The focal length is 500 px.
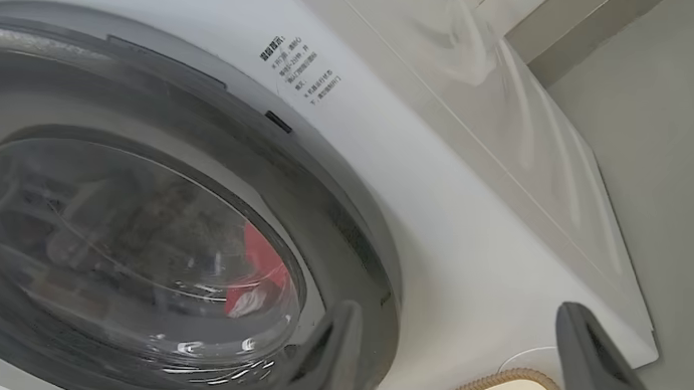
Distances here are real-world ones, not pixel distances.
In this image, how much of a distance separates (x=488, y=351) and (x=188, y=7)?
0.406 metres

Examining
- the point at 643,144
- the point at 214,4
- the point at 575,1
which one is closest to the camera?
the point at 214,4

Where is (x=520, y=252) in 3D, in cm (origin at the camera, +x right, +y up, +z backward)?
(15.1, -5.0, -41.6)

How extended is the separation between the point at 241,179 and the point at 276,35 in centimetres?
9.8

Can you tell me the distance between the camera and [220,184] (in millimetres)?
388

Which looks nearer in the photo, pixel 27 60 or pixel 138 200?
pixel 27 60

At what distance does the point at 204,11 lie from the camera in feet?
1.151

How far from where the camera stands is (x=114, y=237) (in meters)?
0.603

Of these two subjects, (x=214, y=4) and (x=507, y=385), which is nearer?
(x=214, y=4)

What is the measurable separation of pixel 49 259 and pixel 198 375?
0.651ft

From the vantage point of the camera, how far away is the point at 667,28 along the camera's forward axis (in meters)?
0.926

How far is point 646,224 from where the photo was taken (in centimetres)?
64.6

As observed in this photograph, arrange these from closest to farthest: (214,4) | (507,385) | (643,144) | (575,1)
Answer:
(214,4), (507,385), (643,144), (575,1)

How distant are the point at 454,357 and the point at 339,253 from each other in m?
0.224

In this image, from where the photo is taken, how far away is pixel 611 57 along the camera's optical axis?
1.017m

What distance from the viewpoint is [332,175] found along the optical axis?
404 mm

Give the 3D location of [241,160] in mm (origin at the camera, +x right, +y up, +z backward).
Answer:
(-68, 21, -352)

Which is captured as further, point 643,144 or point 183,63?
point 643,144

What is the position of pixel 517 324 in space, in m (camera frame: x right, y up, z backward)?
(0.171, -0.131, -0.471)

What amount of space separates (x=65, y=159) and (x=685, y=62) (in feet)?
2.999

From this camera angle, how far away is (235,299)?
637 millimetres

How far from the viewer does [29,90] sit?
14.66 inches

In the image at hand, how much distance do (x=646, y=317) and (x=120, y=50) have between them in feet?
1.832
